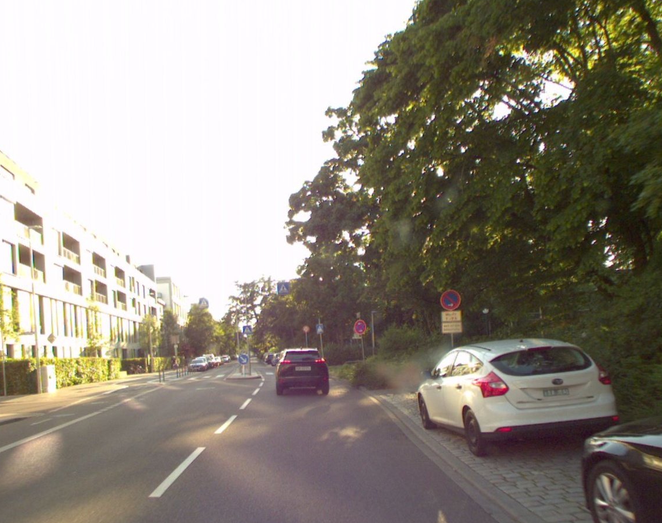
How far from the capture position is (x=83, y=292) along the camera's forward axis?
51128 millimetres

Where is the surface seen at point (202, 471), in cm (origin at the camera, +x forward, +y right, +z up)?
(679, -165, -264)

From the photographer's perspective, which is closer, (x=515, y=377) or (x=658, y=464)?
(x=658, y=464)

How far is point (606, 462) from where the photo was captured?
4.12 metres

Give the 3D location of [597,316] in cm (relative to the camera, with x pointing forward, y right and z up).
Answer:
(977, 428, -95)

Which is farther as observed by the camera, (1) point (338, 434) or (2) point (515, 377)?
(1) point (338, 434)

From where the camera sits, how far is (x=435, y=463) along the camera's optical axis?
7.16 meters

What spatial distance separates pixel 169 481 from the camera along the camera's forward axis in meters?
6.18

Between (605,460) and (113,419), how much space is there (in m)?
12.0

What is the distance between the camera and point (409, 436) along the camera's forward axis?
951 centimetres

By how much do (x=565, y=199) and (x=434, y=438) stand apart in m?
5.75

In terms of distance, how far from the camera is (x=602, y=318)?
987 cm

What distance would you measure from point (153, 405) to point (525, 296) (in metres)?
11.5

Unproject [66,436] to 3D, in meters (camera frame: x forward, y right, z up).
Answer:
(10.50, -5.33, -3.45)

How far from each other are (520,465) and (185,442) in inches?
204

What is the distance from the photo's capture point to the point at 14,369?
1066 inches

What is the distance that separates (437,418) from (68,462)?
5823 mm

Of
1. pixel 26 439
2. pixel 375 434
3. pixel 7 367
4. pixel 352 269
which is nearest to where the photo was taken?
pixel 375 434

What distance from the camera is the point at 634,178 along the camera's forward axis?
5858 mm

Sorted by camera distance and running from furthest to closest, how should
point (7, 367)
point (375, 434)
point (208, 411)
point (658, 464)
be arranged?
point (7, 367), point (208, 411), point (375, 434), point (658, 464)

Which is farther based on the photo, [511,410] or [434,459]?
[434,459]

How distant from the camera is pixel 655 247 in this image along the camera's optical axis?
10948mm

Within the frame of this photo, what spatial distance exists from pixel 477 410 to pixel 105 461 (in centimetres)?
515
